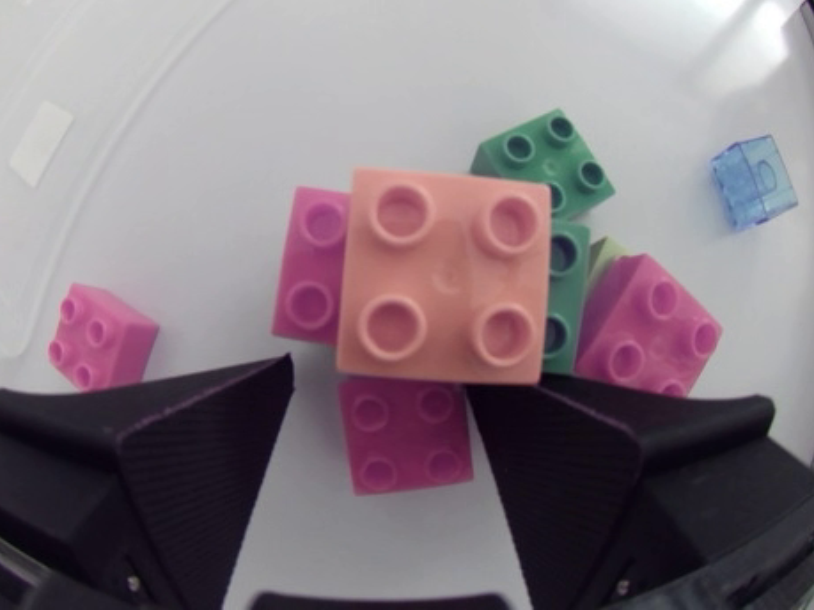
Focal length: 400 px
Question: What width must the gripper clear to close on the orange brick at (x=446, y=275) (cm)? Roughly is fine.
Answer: approx. 3 cm

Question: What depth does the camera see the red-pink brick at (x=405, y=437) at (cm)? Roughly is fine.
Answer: approx. 9 cm

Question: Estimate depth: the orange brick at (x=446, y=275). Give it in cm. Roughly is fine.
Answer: approx. 6 cm

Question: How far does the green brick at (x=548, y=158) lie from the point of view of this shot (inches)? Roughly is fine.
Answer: approx. 4 in

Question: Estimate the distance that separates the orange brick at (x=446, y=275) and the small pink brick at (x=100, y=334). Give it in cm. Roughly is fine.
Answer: approx. 11 cm

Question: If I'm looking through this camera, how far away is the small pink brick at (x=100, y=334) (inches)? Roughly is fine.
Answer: approx. 4 in

